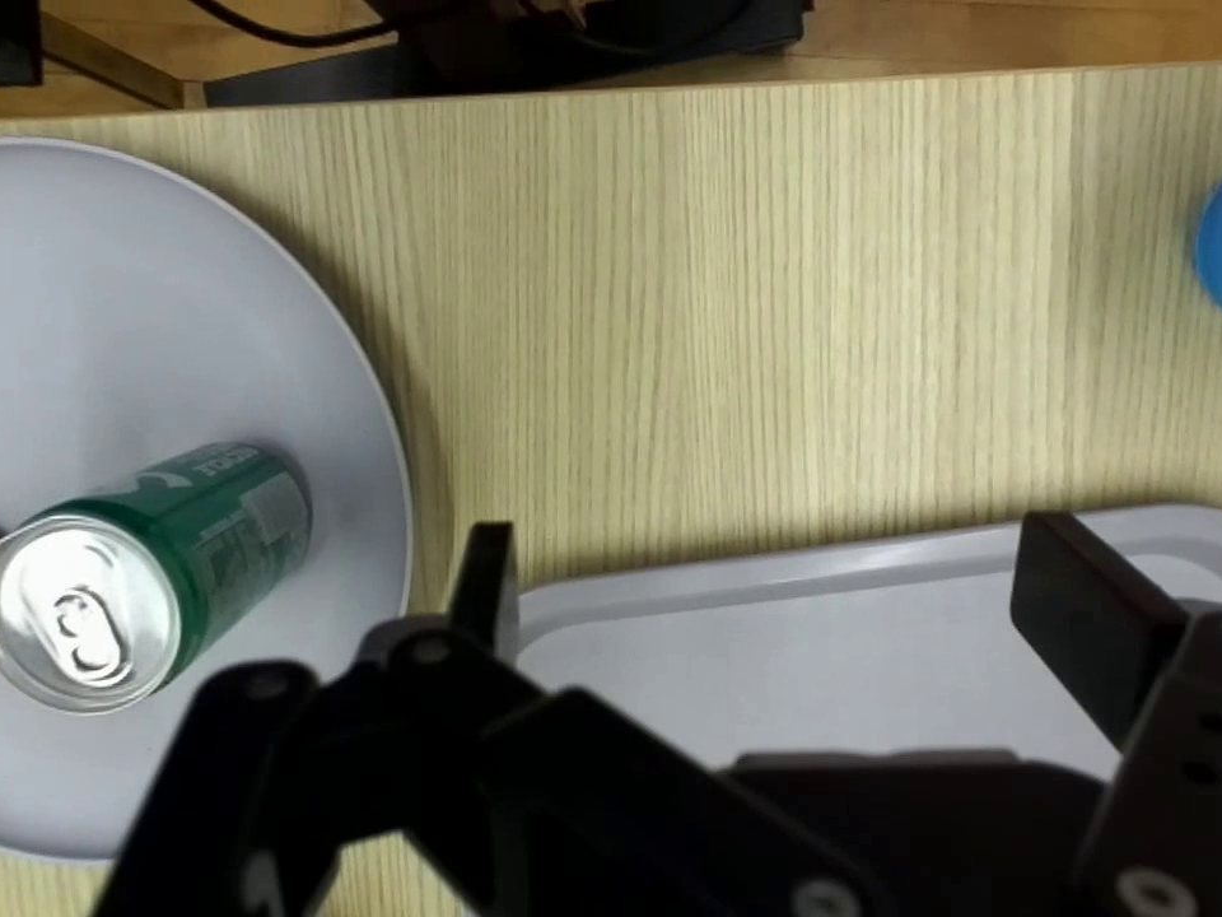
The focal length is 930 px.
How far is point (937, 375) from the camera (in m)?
0.315
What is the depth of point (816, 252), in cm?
31.2
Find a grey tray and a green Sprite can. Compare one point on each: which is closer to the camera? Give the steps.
Grey tray: pixel (842, 647), depth ≈ 32.9 cm
Green Sprite can: pixel (129, 575), depth ≈ 23.6 cm
Comparison: 23.6 < 32.9
Closer: green Sprite can
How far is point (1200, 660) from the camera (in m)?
0.103
